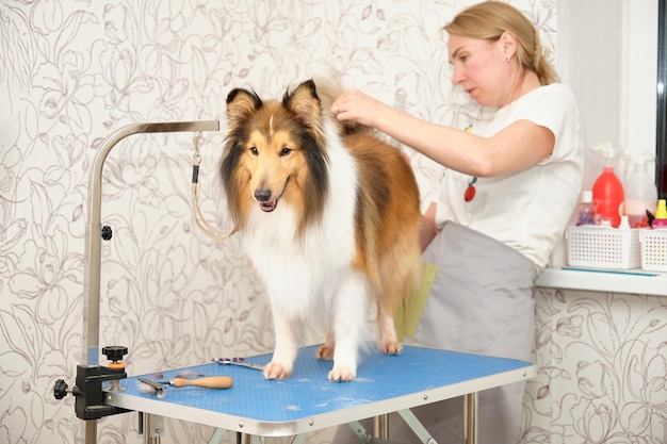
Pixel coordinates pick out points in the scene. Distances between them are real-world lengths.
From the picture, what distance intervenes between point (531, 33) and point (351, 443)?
1.29 meters

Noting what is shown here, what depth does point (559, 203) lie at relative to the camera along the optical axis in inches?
94.1

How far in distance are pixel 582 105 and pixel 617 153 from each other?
0.64 ft

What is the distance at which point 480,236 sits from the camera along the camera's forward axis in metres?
2.41

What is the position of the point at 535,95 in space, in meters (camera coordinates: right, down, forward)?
(0.56, -0.35, 2.34)

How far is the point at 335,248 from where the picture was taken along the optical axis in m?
1.84

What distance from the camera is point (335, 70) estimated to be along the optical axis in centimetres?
297

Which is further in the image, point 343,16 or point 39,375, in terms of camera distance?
point 343,16

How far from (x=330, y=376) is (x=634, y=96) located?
5.06 feet

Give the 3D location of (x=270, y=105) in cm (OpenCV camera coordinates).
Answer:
(-14, -25, 181)

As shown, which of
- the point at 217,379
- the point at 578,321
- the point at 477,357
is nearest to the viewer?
the point at 217,379

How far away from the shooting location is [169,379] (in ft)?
5.97

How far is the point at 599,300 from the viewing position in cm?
258

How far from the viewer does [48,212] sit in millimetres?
2432

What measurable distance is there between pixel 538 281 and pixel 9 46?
1.70 metres

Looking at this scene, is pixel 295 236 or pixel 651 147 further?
pixel 651 147

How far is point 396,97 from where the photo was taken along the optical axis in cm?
295

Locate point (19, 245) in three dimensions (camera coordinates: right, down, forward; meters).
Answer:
(-0.89, 0.07, 2.39)

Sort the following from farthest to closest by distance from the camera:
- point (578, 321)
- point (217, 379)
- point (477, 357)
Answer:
point (578, 321) → point (477, 357) → point (217, 379)

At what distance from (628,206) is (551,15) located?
2.12 ft

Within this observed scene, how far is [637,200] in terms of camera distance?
2.63m

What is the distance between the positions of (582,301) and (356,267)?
101 centimetres

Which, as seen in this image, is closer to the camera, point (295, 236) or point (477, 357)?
point (295, 236)
